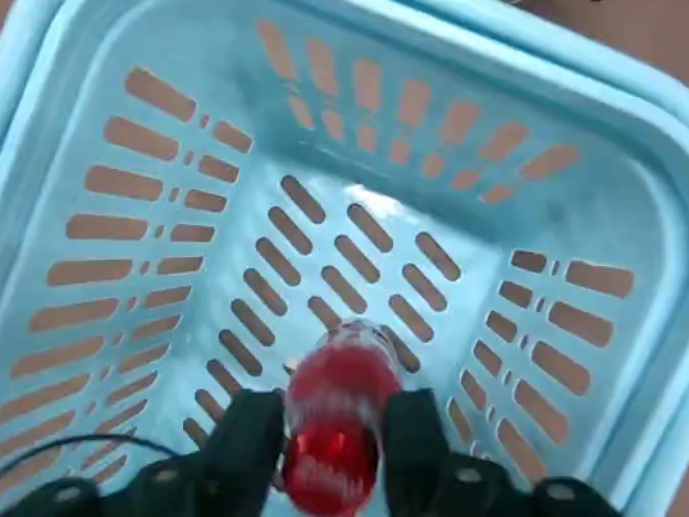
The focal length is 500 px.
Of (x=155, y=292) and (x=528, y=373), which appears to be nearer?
(x=528, y=373)

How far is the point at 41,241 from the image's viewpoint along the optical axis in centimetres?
17.1

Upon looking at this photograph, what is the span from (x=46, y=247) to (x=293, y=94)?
12.3 centimetres

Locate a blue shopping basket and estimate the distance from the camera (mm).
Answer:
(669,186), 143 mm

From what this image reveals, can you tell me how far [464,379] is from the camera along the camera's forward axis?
0.970 ft

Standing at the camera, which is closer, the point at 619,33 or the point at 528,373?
the point at 528,373

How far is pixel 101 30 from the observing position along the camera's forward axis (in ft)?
0.508

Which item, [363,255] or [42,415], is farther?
[363,255]

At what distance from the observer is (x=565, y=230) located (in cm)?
22.2

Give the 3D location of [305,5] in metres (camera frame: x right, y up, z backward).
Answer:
(-0.012, 0.077, -0.150)

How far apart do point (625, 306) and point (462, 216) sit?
0.148m

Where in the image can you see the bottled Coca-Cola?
[332,419]

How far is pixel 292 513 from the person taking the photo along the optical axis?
33.1 cm

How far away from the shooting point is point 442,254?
1.033 feet

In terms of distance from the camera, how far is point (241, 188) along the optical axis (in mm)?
315

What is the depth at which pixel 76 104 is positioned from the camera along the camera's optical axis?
0.160m

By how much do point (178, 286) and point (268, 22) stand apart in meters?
0.172

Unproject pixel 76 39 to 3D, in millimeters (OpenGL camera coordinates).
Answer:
(-81, 66, -151)

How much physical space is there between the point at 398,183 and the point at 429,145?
7.8 centimetres
